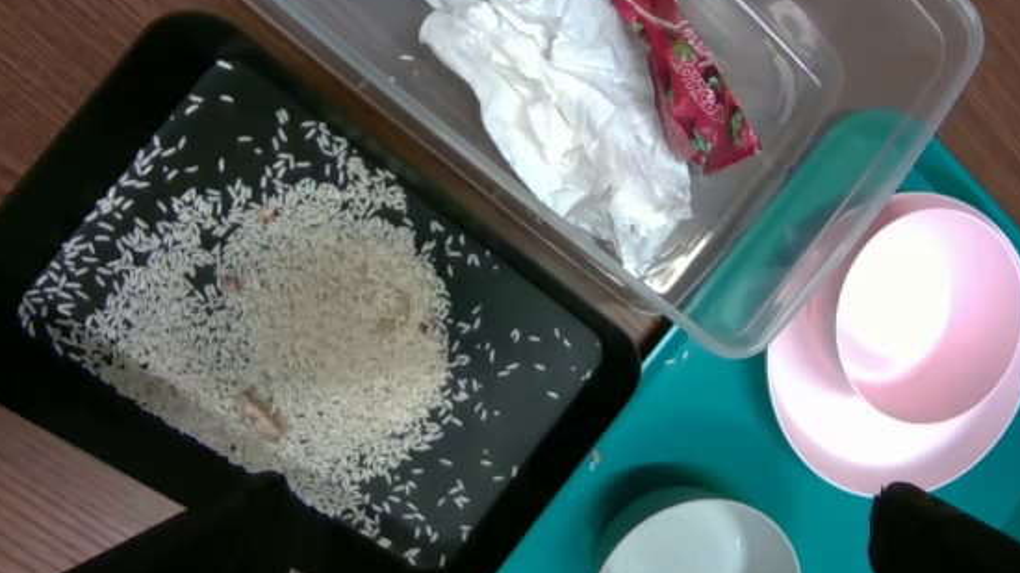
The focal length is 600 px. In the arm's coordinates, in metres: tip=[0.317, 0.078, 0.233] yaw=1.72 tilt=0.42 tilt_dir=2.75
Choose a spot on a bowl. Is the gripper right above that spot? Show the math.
Bowl: at (701, 560)
Where the gripper would land: (486, 312)
Gap right in the picture ≈ 0.127 m
Gap up in the picture ≈ -0.155 m
Picture right, in the arm's axes = (cos(yaw), sin(yaw)) = (cos(1.72), sin(1.72)) = (-0.149, 0.989)
Picture up, in the arm's axes = (-sin(yaw), cos(yaw)) = (-0.989, -0.149)
Move = gap right · picture right + gap up · picture up = 0.127 · (-0.149, 0.989) + (-0.155) · (-0.989, -0.149) = (0.134, 0.149) m
Target = tip + move = (0.317, 0.078) + (0.134, 0.149) = (0.451, 0.227) m
Distance to move = √(0.134² + 0.149²) = 0.200 m
Lined up (within 0.02 m)? 0.200 ≥ 0.02, so no
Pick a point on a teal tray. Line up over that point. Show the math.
Teal tray: at (692, 432)
Where the gripper would land: (486, 312)
Gap right in the picture ≈ 0.121 m
Gap up in the picture ≈ -0.075 m
Picture right, in the arm's axes = (cos(yaw), sin(yaw)) = (cos(1.72), sin(1.72)) = (-0.149, 0.989)
Picture up, in the arm's axes = (-sin(yaw), cos(yaw)) = (-0.989, -0.149)
Move = gap right · picture right + gap up · picture up = 0.121 · (-0.149, 0.989) + (-0.075) · (-0.989, -0.149) = (0.056, 0.131) m
Target = tip + move = (0.317, 0.078) + (0.056, 0.131) = (0.373, 0.209) m
Distance to move = √(0.056² + 0.131²) = 0.142 m
Lined up before the move (within 0.02 m)? 0.142 ≥ 0.02, so no
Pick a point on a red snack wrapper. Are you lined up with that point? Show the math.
Red snack wrapper: at (709, 134)
Where the gripper would land: (486, 312)
Gap right in the picture ≈ 0.104 m
Gap up in the picture ≈ 0.091 m
Picture right, in the arm's axes = (cos(yaw), sin(yaw)) = (cos(1.72), sin(1.72)) = (-0.149, 0.989)
Picture up, in the arm's axes = (-sin(yaw), cos(yaw)) = (-0.989, -0.149)
Move = gap right · picture right + gap up · picture up = 0.104 · (-0.149, 0.989) + 0.091 · (-0.989, -0.149) = (-0.105, 0.089) m
Target = tip + move = (0.317, 0.078) + (-0.105, 0.089) = (0.212, 0.167) m
Distance to move = √((-0.105)² + 0.089²) = 0.138 m
Lined up (within 0.02 m)? 0.138 ≥ 0.02, so no
